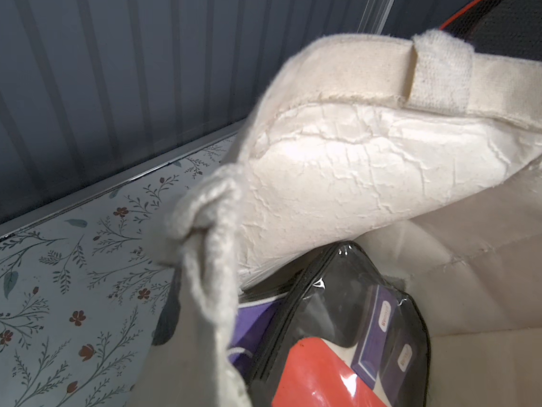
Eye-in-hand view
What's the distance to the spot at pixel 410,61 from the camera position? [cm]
14

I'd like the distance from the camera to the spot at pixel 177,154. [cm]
53

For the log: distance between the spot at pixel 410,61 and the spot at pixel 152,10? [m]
0.35

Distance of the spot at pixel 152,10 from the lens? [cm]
38

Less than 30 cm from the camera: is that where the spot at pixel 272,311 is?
Yes

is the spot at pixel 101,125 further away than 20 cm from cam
Yes

